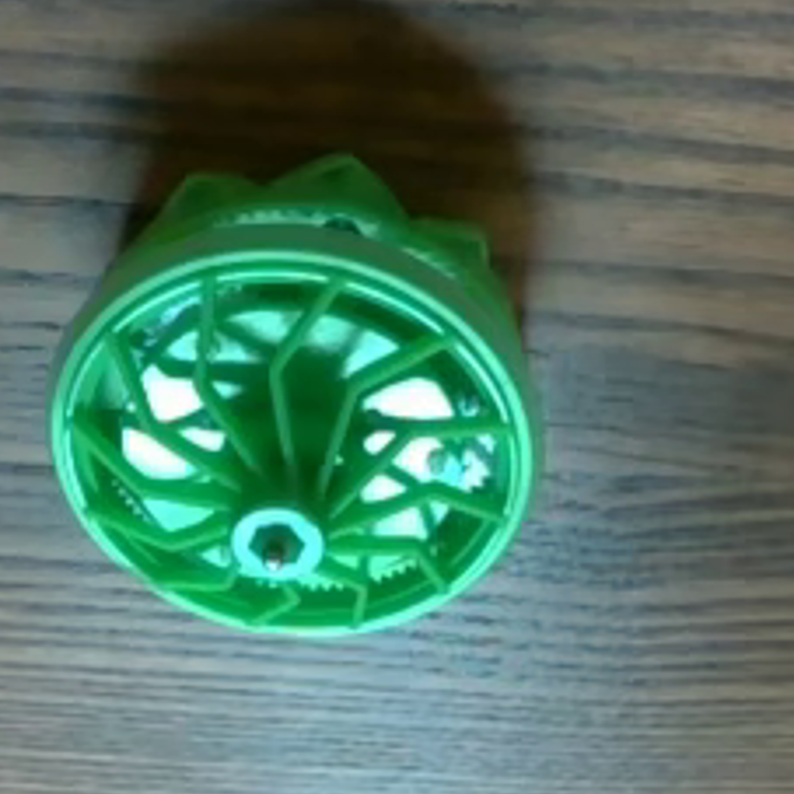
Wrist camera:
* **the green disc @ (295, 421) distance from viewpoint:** 0.111 m
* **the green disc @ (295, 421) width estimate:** 0.048 m
